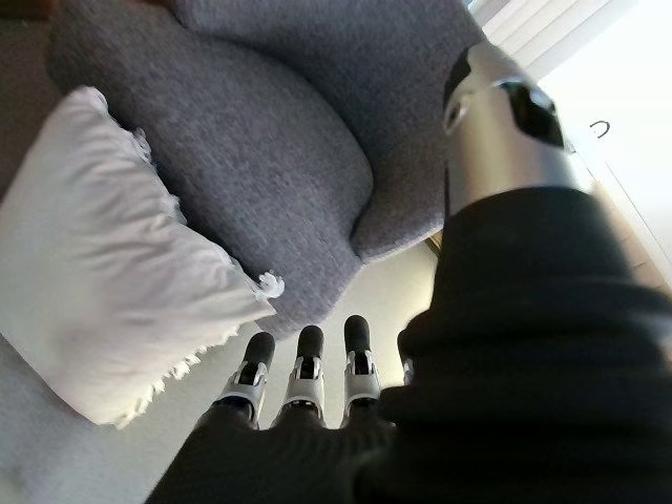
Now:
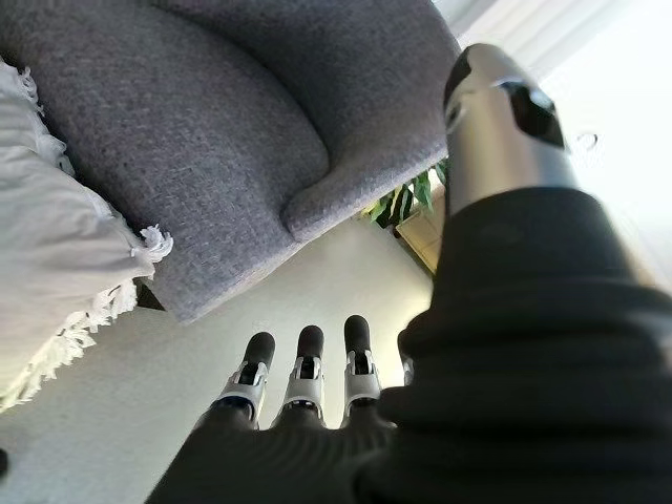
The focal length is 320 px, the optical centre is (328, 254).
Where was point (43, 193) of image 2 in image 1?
[188, 256]
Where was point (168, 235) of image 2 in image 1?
[280, 278]
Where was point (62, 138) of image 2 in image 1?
[176, 192]
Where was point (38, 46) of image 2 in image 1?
[153, 112]
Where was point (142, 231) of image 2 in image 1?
[260, 276]
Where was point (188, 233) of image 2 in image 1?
[294, 275]
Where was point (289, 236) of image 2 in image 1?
[359, 260]
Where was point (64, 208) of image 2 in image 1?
[204, 266]
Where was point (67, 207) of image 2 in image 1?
[206, 264]
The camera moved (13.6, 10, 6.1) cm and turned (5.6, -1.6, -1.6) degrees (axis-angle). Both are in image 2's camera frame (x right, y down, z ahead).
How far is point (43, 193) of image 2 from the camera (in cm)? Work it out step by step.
Same point in image 1: (188, 256)
Lens distortion: small
Corrected for the turn = (188, 256) rotated by (-5.6, 1.6, 1.6) degrees = (197, 283)
Disparity in x = 197 - 43 = 154 px
Pixels from centre = 197 - 328 = -131 px
Depth = (focal length · move right - pixels from centre · move ahead) / disparity = (320 · 13.6 - (-131) · 6.1) / 154 = (4352 - (-799.1)) / 154 = 5151.1 / 154 = 33.4 cm
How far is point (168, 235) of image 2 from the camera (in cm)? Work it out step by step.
Same point in image 1: (280, 278)
Lens distortion: small
Corrected for the turn = (280, 278) rotated by (-5.6, 1.6, 1.6) degrees = (287, 308)
Disparity in x = 287 - 168 = 119 px
Pixels from centre = 287 - 328 = -41 px
Depth = (focal length · move right - pixels from centre · move ahead) / disparity = (320 · 13.6 - (-41) · 6.1) / 119 = (4352 - (-250.1)) / 119 = 4602.1 / 119 = 38.7 cm
